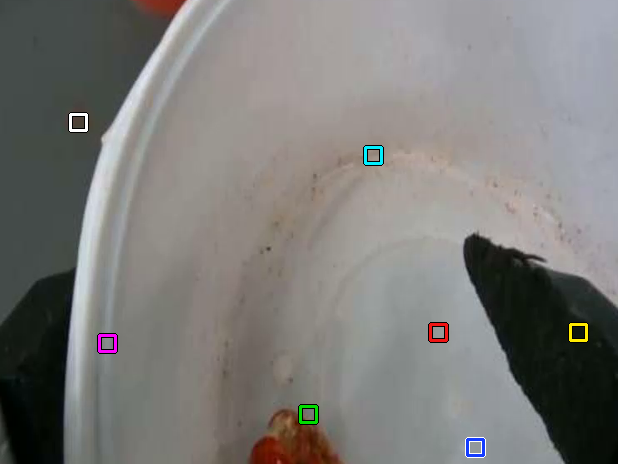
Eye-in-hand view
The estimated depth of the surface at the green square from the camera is 0.154 m.
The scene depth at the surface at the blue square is 0.164 m.
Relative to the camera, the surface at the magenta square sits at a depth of 0.073 m.
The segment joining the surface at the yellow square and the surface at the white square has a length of 0.203 m.
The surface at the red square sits 0.177 m from the camera.
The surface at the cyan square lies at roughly 0.187 m from the camera.
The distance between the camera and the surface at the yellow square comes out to 0.088 m.
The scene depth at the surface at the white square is 0.187 m.
